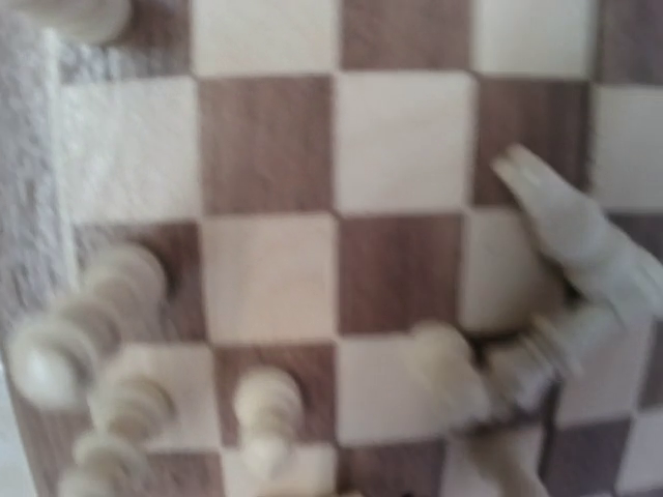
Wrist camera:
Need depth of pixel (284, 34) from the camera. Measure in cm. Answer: around 10.4 centimeters
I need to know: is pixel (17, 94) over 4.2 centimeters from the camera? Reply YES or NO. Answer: YES
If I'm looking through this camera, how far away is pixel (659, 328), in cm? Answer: around 13.0 centimeters
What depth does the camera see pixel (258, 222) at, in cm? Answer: around 11.5 centimeters
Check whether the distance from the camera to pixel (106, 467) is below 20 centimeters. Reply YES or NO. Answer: YES
